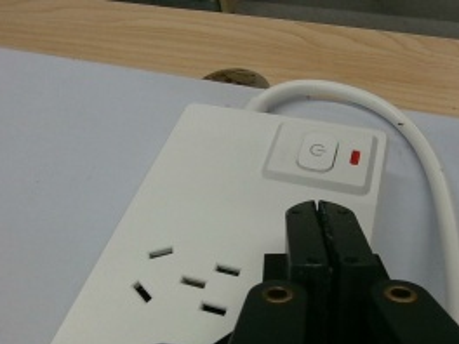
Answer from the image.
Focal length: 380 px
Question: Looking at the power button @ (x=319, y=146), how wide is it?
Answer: About 1.2 centimetres across.

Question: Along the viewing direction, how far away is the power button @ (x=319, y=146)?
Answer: Depth: 14.1 centimetres.

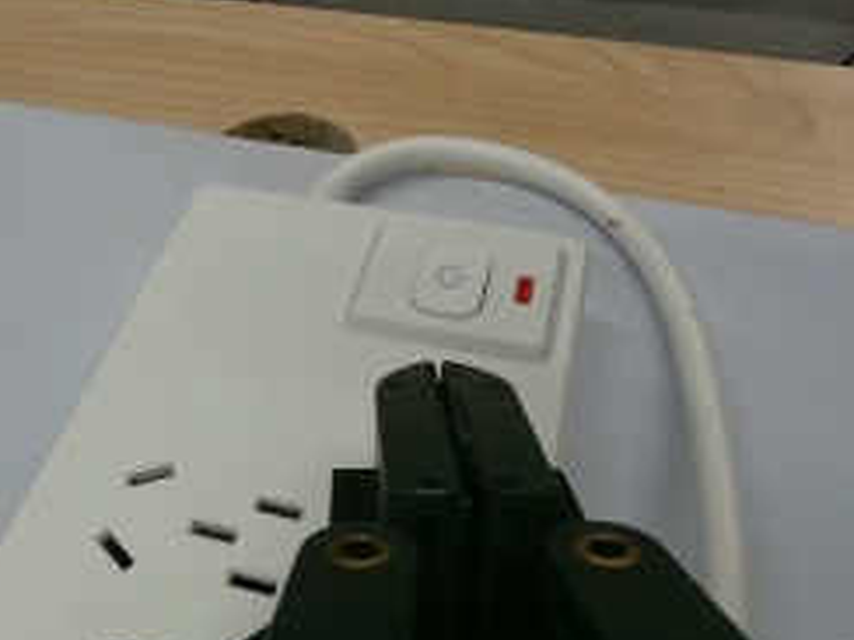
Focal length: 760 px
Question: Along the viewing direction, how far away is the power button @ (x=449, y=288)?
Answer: Depth: 14.5 centimetres.

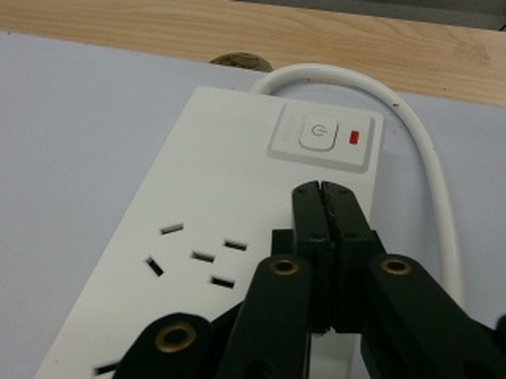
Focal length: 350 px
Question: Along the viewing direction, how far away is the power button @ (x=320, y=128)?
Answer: Depth: 13.6 centimetres.

